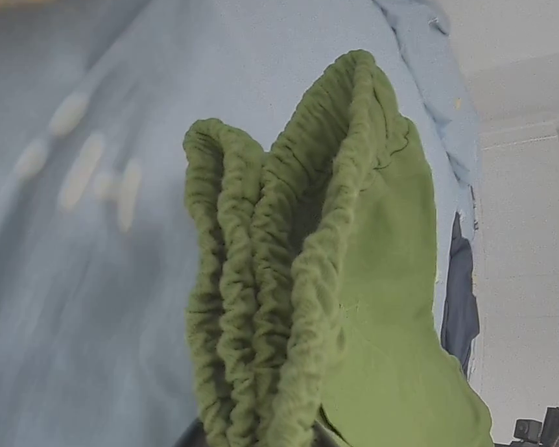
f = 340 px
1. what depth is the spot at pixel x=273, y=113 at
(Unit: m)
0.200 meters
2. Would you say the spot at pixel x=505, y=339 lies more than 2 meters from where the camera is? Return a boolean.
False
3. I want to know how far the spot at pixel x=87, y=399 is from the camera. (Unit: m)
0.093 meters
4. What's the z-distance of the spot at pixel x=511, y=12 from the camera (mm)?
1222 millimeters
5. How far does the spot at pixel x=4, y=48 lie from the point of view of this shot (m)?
0.079 meters
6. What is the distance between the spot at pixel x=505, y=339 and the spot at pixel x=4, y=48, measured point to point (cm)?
115.0 centimeters
